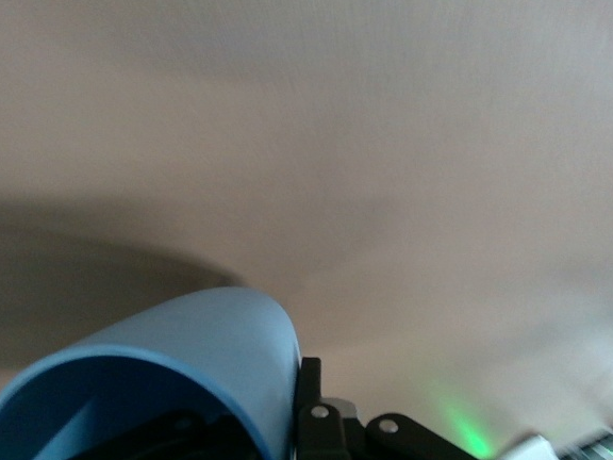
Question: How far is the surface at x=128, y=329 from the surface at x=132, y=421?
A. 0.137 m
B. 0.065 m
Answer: B.

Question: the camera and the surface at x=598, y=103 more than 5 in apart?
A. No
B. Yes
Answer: B.

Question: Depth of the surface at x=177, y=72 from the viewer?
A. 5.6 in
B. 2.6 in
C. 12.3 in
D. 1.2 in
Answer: A.

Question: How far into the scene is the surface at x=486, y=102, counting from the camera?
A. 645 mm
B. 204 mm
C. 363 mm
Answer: B.

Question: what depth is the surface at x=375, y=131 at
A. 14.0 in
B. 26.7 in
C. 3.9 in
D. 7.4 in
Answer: D.

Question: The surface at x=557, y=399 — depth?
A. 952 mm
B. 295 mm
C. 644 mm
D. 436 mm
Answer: C.

